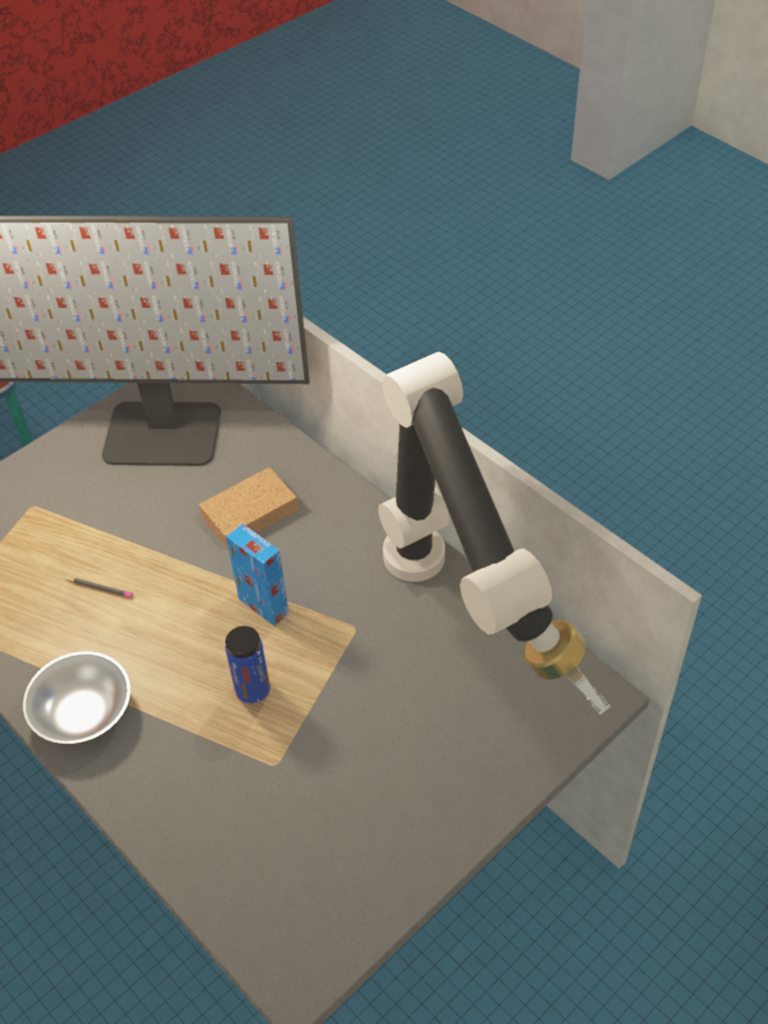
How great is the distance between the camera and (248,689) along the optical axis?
2003 millimetres

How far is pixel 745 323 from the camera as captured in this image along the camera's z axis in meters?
3.681

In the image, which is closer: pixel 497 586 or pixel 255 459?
pixel 497 586

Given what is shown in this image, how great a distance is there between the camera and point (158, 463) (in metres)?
2.391

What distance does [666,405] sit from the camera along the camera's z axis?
136.57 inches

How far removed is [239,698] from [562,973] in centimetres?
95.2

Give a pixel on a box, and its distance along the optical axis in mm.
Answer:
(249, 505), 2273 mm

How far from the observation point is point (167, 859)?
1.870m

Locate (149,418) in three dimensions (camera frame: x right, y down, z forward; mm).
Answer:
(-464, -185, 2425)

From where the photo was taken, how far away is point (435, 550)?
2.196m

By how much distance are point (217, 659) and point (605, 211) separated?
2.533 m

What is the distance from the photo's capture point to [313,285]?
3855 millimetres

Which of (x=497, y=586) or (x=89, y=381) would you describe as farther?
(x=89, y=381)

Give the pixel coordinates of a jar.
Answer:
(247, 664)

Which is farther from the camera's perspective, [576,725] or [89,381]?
[89,381]

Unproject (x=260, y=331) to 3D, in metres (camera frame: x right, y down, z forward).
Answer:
(-0.224, -0.328, 2.225)

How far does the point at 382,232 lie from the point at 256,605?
7.148 feet

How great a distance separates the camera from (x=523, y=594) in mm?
1624

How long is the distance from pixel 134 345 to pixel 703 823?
5.126ft
